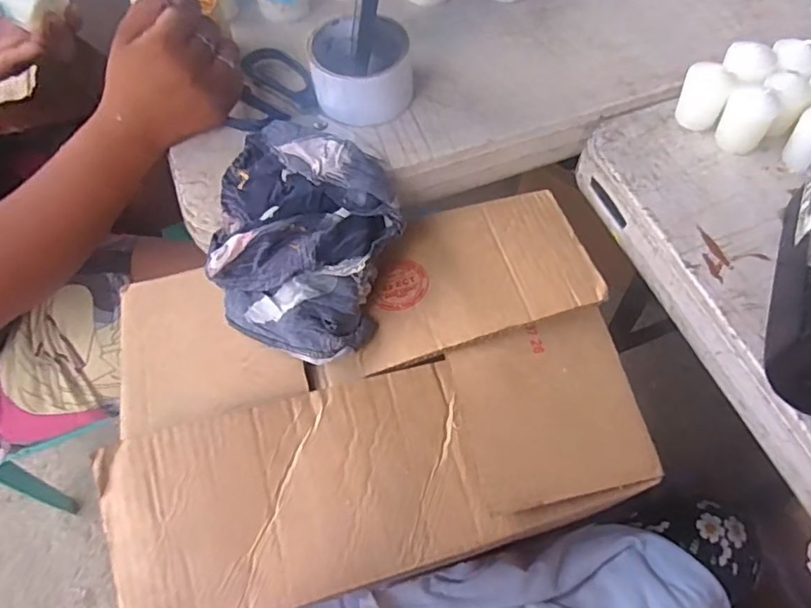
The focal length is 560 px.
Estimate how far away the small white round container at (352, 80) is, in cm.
46.8
